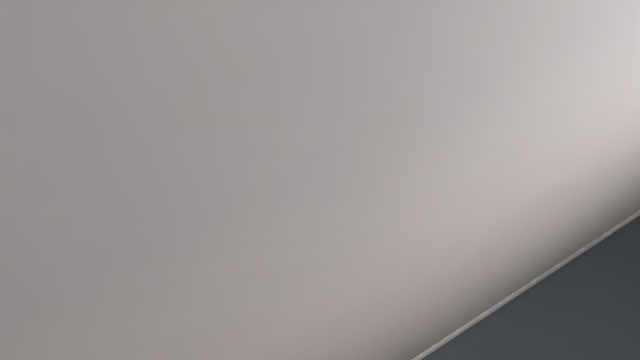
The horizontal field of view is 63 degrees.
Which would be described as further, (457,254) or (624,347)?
(624,347)

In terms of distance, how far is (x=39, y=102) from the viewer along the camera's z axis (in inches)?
6.91

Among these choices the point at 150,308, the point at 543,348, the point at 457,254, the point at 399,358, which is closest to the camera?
the point at 150,308

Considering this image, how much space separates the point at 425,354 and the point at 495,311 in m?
0.431

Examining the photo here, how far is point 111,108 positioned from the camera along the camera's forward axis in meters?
0.195

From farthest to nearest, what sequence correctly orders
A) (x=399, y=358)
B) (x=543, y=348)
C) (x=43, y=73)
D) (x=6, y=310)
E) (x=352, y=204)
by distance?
(x=543, y=348) > (x=399, y=358) > (x=352, y=204) > (x=6, y=310) > (x=43, y=73)

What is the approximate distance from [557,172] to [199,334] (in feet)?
1.793

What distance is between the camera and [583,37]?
394mm

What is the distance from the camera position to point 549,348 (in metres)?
2.244

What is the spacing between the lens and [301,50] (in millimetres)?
228

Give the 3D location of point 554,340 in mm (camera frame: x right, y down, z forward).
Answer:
(1017, 696, 2265)

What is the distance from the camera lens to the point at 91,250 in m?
0.261

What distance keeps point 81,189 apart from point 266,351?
46.0 centimetres

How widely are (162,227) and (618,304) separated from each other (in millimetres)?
2606

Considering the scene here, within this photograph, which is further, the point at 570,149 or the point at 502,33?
the point at 570,149

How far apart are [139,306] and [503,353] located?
85.77 inches

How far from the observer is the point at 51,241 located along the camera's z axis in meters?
0.238

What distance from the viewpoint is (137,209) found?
0.255 meters

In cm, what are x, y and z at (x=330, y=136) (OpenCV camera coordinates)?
(0.6, -2.5, 30.2)

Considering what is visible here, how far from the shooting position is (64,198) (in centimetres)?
22.0

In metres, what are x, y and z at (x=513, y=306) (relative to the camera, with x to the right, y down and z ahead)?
(0.864, 0.565, 2.332)

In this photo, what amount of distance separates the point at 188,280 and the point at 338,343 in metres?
0.564

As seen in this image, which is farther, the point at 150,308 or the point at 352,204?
the point at 352,204
